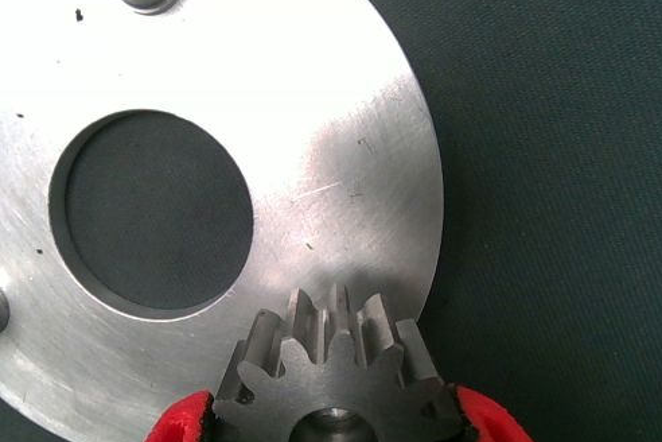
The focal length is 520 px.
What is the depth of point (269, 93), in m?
0.115
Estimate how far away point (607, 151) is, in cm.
11.7
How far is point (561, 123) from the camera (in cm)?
11.6
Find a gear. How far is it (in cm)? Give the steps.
Position in the image: (335, 404)
Endpoints: (220, 428), (451, 393)
Size in the image = sqrt((451 - 220)^2 + (428 - 393)^2) = 234 px
Physical size: about 3.9 cm
Depth = focal length * physical size / size in the image = 520 * 3.9 / 234 = 8.7 cm
